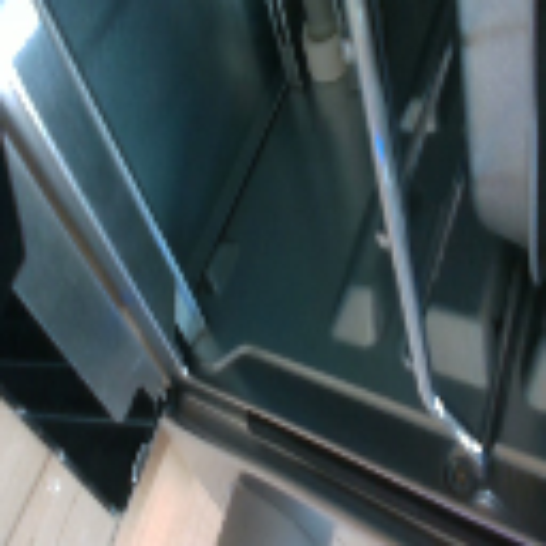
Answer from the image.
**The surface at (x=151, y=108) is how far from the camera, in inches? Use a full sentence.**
The surface at (x=151, y=108) sits 5.4 inches from the camera.

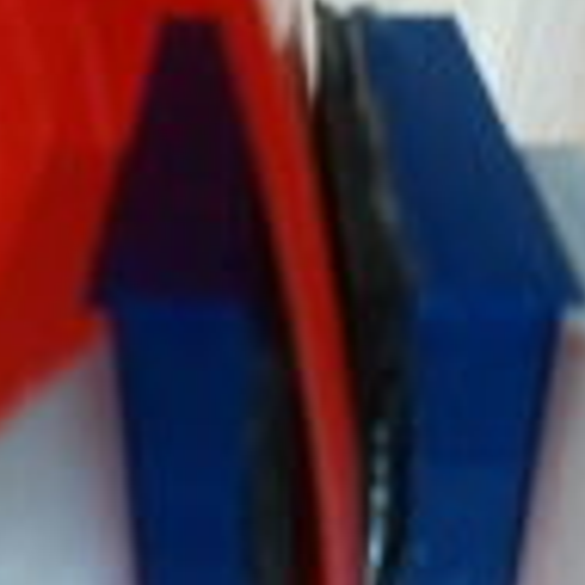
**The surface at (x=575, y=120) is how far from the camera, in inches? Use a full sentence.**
The surface at (x=575, y=120) sits 16.1 inches from the camera.

